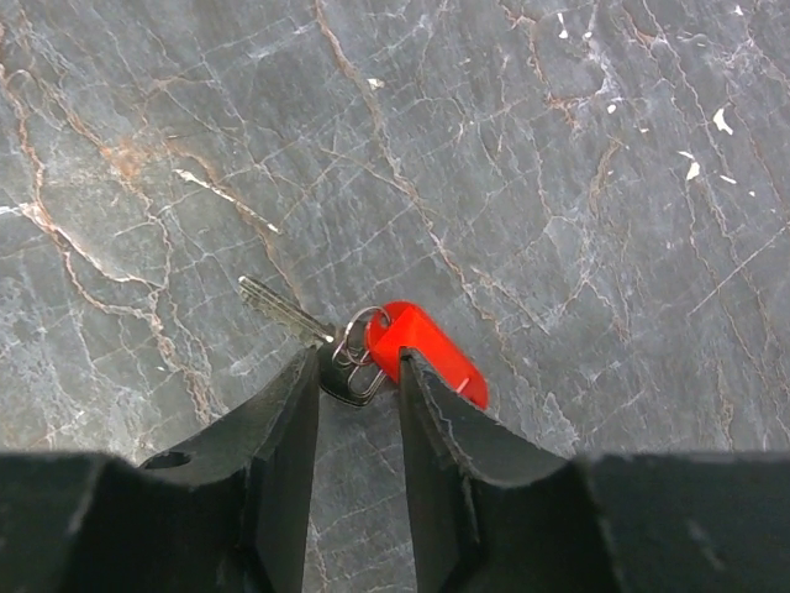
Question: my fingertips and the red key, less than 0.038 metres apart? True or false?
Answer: True

